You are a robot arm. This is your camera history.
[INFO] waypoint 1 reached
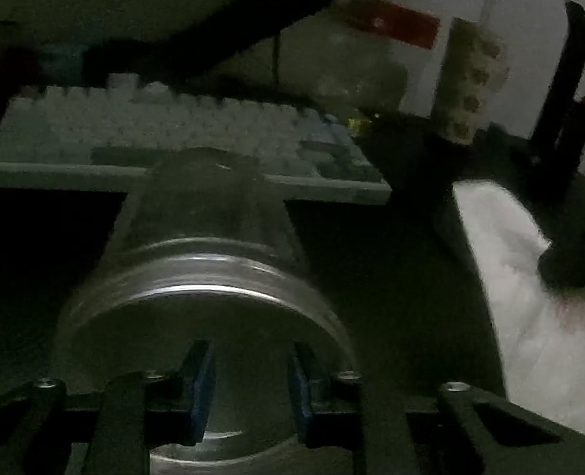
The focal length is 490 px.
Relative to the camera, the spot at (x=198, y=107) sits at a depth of 41 cm.
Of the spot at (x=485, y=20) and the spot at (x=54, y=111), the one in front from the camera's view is the spot at (x=54, y=111).
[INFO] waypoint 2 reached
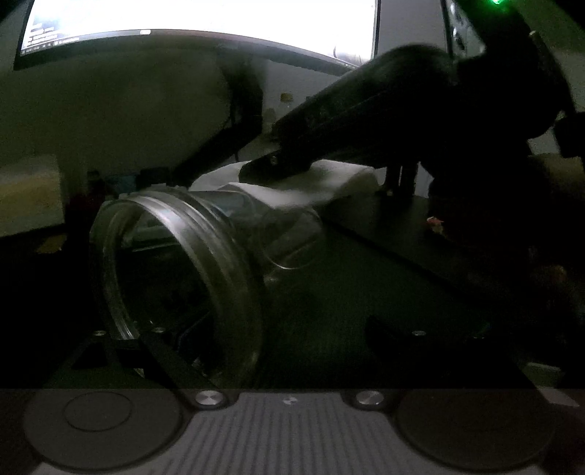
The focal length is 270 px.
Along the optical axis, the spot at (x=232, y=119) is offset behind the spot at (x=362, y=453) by 68 cm.
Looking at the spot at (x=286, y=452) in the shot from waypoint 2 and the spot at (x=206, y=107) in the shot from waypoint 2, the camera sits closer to the spot at (x=286, y=452) in the shot from waypoint 2.
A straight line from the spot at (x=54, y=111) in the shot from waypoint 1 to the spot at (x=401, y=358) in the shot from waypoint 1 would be 30 cm long.
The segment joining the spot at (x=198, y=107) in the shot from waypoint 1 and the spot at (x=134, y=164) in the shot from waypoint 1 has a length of 12 cm.
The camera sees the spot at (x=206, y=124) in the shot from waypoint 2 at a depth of 69 cm.
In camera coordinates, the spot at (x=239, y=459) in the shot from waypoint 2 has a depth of 4 cm.
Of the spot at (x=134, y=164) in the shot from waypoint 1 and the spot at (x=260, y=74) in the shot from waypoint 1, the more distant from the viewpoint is the spot at (x=260, y=74) in the shot from waypoint 1.
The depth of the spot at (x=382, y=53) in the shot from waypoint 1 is 64 cm.
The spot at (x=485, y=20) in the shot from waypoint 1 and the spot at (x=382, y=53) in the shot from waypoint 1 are 21 cm apart.
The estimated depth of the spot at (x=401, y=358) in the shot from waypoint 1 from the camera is 24 cm.
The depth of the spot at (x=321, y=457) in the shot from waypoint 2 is 4 cm.
